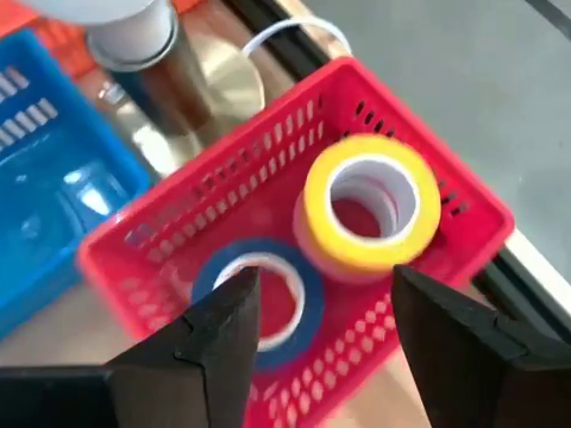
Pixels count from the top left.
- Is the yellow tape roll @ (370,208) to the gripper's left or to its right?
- Looks like right.
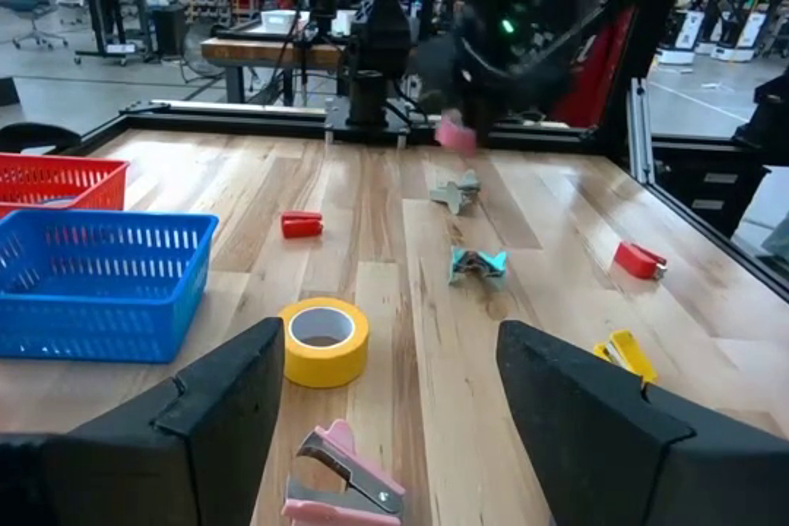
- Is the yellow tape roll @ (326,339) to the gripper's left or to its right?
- Looks like left.
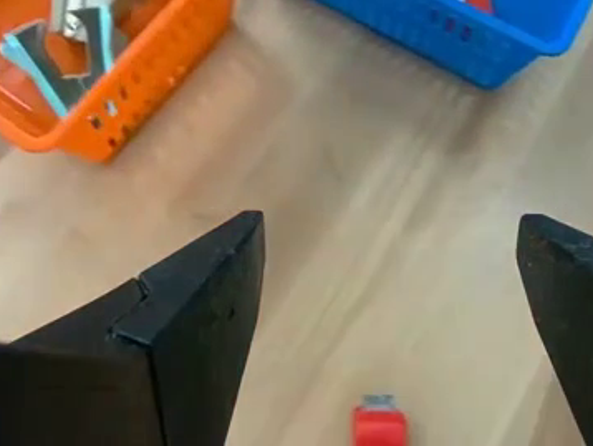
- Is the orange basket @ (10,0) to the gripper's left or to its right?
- Looks like left.
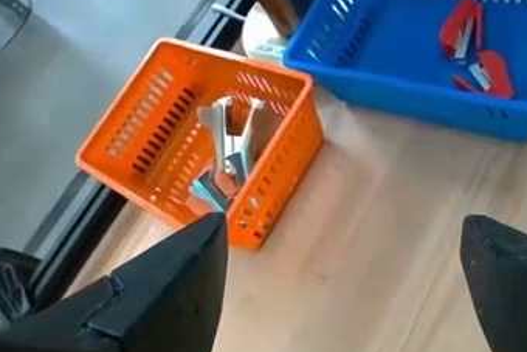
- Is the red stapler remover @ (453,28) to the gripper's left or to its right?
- Looks like right.
